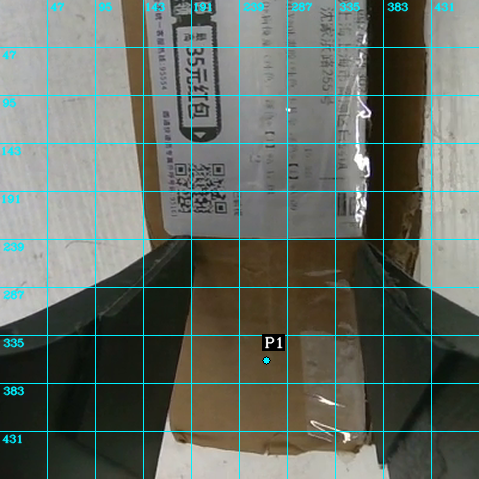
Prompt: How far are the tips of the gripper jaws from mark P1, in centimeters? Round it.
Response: The gap is 3 cm.

